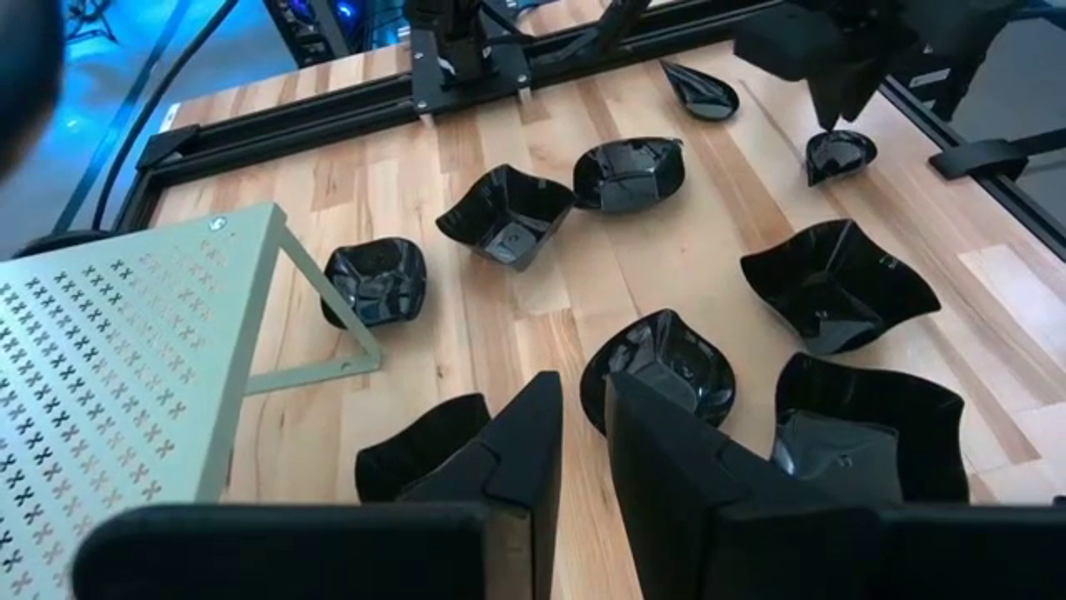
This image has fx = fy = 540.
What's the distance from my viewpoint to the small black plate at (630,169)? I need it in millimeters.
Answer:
449 mm
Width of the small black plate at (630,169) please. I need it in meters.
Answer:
0.091 m
